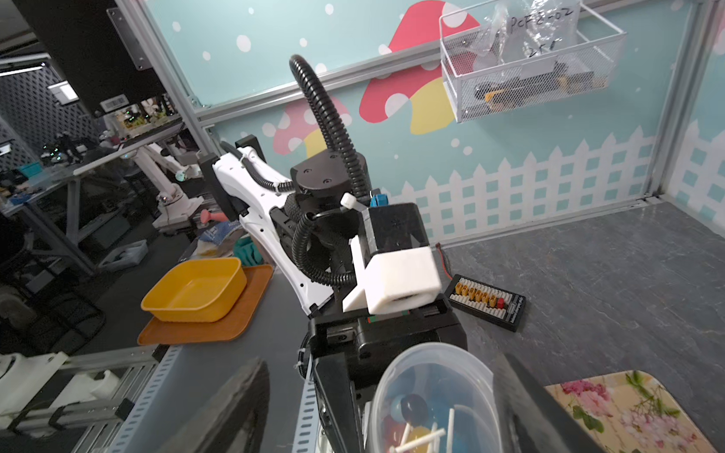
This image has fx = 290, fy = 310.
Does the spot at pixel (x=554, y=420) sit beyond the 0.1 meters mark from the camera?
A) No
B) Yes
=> A) No
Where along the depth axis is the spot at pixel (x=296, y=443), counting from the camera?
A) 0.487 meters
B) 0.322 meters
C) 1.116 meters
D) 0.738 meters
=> A) 0.487 meters
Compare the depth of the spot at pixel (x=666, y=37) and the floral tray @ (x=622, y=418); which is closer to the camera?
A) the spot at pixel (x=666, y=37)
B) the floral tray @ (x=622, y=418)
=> B) the floral tray @ (x=622, y=418)
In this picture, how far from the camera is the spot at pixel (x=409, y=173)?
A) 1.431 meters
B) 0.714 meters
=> B) 0.714 meters
